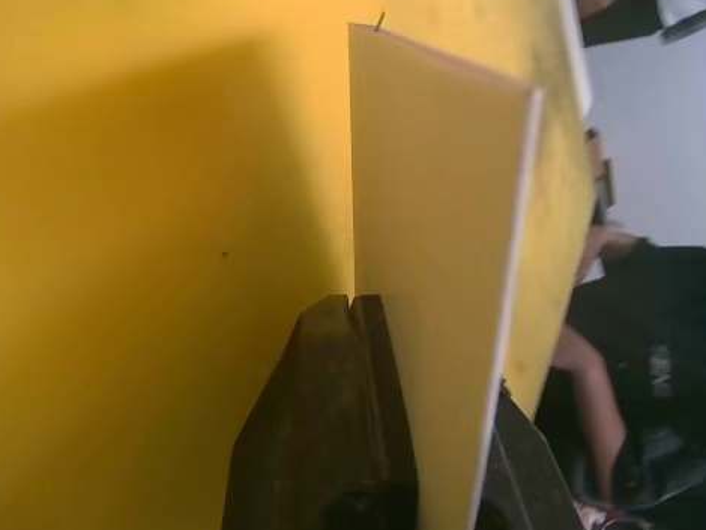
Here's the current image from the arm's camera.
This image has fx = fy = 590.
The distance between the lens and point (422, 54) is 6.6 centimetres.
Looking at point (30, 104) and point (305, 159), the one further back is point (305, 159).
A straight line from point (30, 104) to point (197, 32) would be 3.2 centimetres long.
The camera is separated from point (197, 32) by 8.7 centimetres.
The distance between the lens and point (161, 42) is 8.1 centimetres.
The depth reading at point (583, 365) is 97.4 centimetres.
